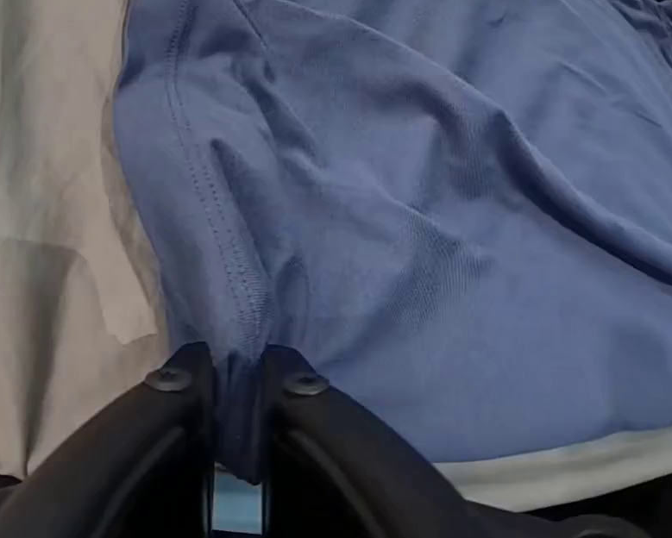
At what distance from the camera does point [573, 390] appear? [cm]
~20.3cm.
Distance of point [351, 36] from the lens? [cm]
~18.8cm.
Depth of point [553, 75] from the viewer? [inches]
~10.6in.
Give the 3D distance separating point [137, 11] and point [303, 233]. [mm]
~98mm.
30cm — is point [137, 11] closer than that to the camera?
Yes.
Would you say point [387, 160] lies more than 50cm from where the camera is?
No.
